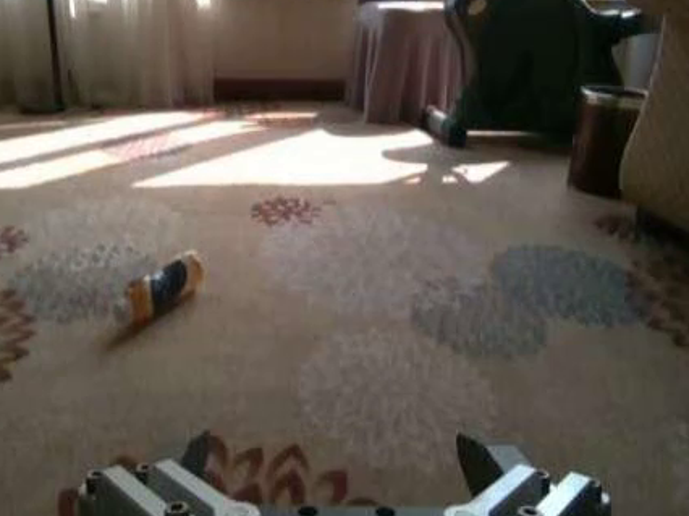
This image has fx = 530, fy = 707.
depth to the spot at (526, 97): 8.1 ft
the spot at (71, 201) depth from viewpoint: 5.1 ft
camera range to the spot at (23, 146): 6.6 ft
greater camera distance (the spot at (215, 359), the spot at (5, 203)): the spot at (5, 203)
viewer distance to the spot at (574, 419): 2.9 ft
